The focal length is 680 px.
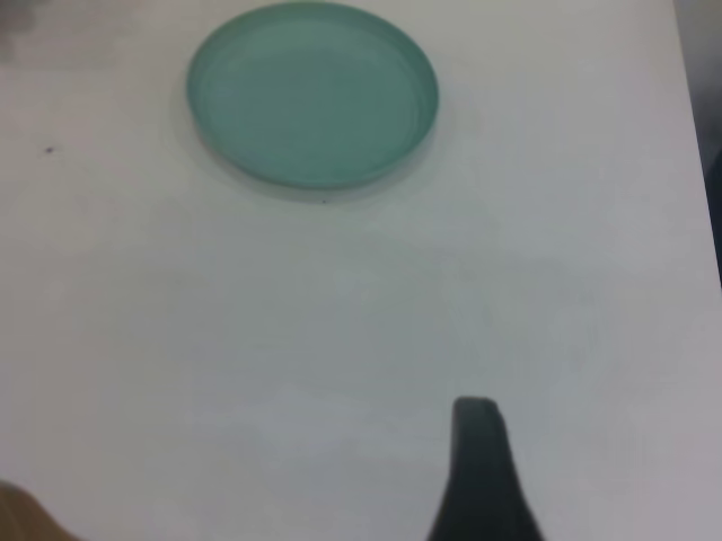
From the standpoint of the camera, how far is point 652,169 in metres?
0.569

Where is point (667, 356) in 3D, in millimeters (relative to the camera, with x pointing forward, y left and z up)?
(481, -217, -56)

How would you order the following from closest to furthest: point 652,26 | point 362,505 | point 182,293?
point 362,505
point 182,293
point 652,26

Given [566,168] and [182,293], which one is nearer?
[182,293]

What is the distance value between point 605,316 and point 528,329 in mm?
59

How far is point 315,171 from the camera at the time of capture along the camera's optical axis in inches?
21.12

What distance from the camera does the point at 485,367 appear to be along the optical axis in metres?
0.467

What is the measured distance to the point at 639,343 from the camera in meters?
0.485

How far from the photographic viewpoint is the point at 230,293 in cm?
48.1

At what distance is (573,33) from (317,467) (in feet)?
1.545

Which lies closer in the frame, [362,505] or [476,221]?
[362,505]

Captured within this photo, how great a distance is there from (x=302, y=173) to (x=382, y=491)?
0.248 m

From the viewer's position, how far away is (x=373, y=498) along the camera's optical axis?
16.45 inches

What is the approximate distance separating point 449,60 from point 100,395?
15.98 inches

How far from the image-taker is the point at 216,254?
1.631 feet

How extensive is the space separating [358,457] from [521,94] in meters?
0.353

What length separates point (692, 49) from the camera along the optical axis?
0.870 m

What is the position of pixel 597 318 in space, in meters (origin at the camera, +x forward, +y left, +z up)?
(0.493, -0.173, -0.030)

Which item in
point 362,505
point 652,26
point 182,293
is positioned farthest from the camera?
point 652,26

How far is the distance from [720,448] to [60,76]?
1.861 feet

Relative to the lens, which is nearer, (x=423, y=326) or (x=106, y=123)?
(x=423, y=326)

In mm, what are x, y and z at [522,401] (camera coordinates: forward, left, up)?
(457, -111, -83)

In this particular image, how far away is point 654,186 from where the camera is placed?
0.560m
